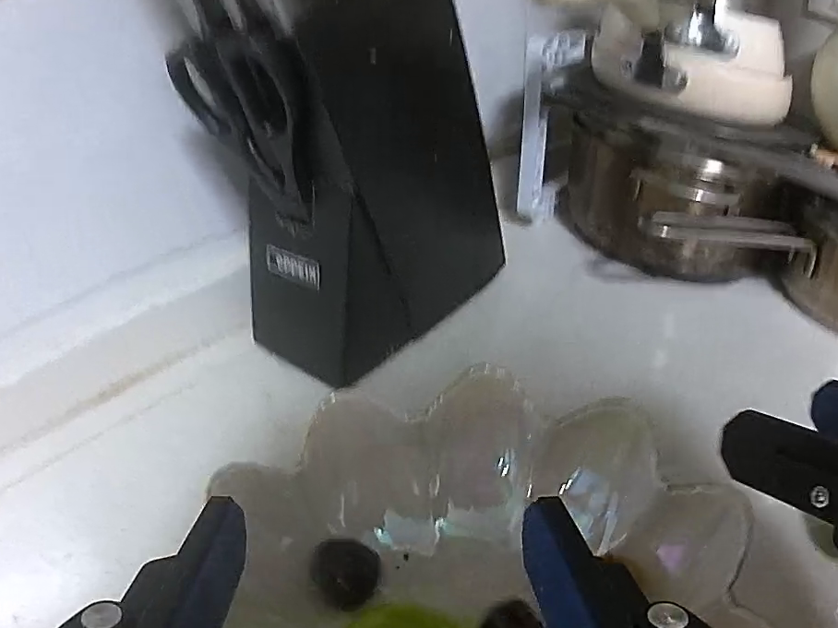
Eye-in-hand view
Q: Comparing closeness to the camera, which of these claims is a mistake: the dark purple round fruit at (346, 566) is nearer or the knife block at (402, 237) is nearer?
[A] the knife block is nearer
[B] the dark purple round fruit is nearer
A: A
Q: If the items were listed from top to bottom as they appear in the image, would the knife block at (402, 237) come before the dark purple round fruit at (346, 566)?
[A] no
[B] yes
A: B
